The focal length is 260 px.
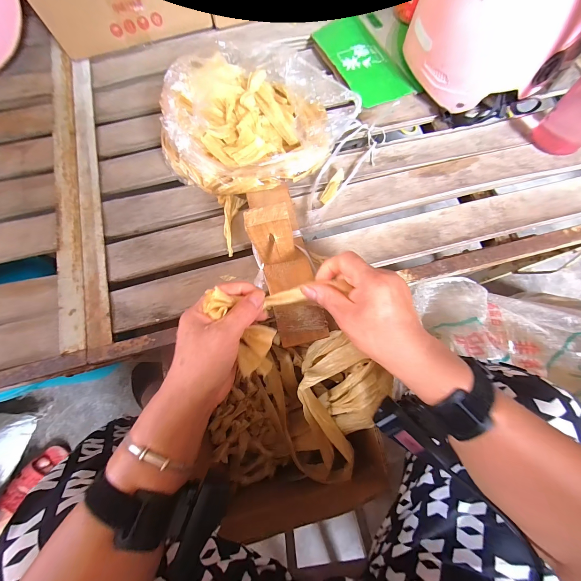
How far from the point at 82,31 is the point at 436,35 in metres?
0.578

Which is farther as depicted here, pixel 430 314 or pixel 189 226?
pixel 430 314

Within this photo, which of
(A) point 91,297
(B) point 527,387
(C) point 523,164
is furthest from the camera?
(C) point 523,164

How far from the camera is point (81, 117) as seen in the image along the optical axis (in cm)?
45.1

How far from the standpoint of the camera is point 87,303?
36.0cm

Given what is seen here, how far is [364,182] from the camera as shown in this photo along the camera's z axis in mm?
395

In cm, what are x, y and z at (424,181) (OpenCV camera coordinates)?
(20.1, -16.4, 39.5)

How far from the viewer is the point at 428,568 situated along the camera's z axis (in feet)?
0.930

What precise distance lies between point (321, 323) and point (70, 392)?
2.403ft

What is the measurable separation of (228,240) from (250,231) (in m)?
0.126

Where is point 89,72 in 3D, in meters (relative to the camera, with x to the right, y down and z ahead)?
(-0.370, -0.401, 0.485)

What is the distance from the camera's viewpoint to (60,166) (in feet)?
1.389

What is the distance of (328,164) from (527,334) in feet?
1.838

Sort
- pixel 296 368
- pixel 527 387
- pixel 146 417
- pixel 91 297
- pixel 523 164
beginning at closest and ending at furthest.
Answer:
pixel 146 417 → pixel 527 387 → pixel 91 297 → pixel 523 164 → pixel 296 368

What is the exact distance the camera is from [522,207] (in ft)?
1.247

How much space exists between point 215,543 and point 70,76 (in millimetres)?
778

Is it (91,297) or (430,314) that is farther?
(430,314)

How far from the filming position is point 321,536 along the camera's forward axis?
0.606 meters

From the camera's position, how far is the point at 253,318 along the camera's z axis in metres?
0.253

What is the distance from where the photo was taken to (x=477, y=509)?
0.265m

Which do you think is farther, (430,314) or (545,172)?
(430,314)

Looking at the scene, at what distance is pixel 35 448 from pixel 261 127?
0.856 m

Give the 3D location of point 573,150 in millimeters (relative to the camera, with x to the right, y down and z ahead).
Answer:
(424, -210, 395)
